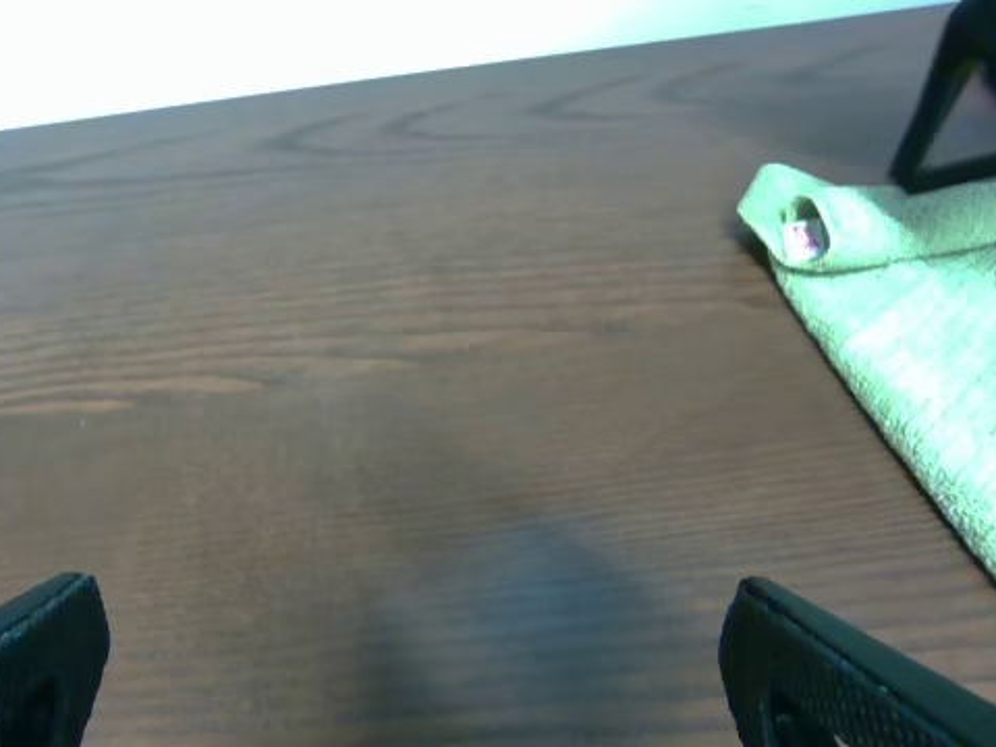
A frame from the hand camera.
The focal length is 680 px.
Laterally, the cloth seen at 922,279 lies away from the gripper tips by 10.0 inches to the right.
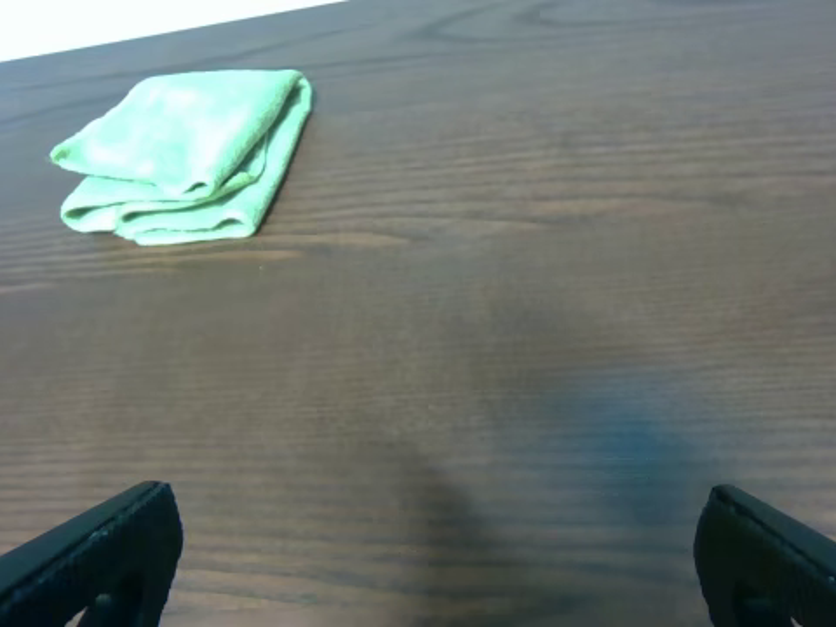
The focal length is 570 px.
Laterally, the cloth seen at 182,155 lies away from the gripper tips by 6.0 inches to the left.
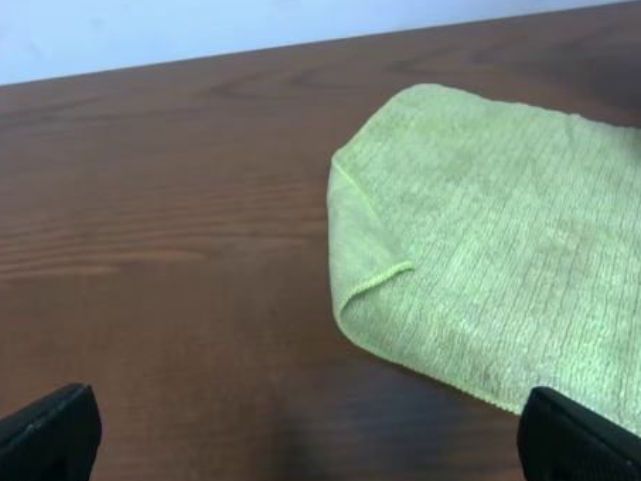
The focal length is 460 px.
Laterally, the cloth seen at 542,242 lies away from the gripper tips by 6.2 inches to the right.
